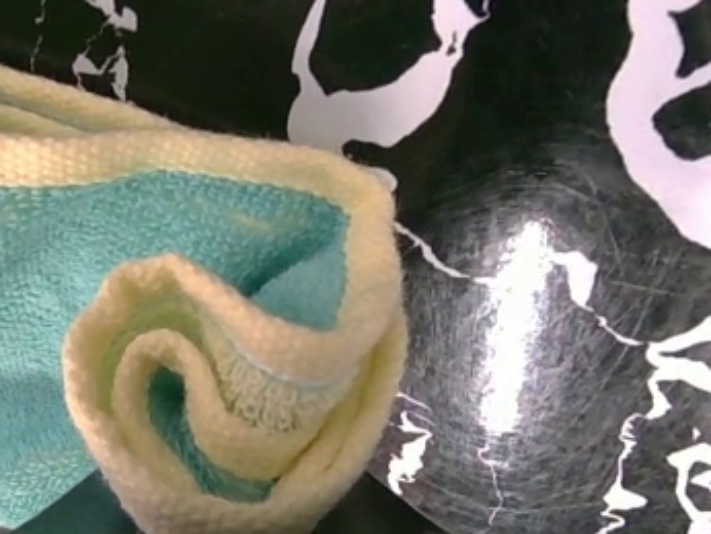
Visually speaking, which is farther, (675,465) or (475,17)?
(675,465)

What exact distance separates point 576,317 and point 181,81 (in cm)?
6.7

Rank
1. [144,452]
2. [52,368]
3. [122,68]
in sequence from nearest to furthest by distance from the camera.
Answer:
[144,452] → [122,68] → [52,368]

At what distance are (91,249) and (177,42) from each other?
0.04m

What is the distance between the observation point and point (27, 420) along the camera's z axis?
5.88 inches

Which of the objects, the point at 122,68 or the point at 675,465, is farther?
the point at 675,465

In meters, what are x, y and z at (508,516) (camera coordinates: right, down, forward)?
(0.031, 0.051, 0.169)

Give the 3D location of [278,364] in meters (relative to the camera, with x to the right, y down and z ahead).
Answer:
(-0.008, 0.011, 0.087)

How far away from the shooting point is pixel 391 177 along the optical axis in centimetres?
11.4

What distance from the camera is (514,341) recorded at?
0.432ft

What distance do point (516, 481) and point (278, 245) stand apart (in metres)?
0.08

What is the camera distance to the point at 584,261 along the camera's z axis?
0.384ft

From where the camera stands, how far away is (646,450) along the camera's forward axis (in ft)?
0.47

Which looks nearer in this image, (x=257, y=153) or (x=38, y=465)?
(x=257, y=153)

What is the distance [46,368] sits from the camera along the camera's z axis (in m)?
0.14

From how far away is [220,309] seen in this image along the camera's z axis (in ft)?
0.30

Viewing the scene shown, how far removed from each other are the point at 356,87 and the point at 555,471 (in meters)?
0.09

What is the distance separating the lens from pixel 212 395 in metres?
0.09

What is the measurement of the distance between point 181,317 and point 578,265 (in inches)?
2.22

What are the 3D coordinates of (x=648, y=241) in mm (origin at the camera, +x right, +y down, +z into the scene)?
(38, -3, 112)

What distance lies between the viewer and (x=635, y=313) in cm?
12.2

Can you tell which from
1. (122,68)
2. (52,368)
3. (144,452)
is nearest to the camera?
(144,452)
